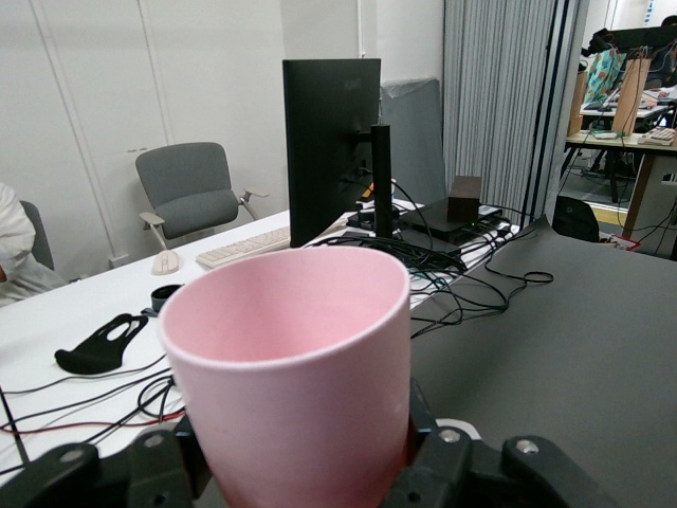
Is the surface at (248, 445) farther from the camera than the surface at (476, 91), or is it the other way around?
Given the surface at (248, 445) and the surface at (476, 91), the farther one from the lens is the surface at (476, 91).
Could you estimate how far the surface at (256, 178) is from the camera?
The distance from the camera to the surface at (256, 178) is 2.55 metres.
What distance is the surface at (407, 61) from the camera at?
From the look of it, the surface at (407, 61) is 2.19 metres from the camera.
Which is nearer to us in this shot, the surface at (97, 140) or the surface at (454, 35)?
From the camera's viewpoint, the closer of the surface at (97, 140) and the surface at (454, 35) is the surface at (97, 140).
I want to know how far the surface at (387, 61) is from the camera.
The surface at (387, 61) appears at a camera distance of 2.08 metres.
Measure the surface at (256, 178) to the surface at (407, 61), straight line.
Straight-line distance, the surface at (256, 178) to the surface at (407, 61): 1.11 metres.
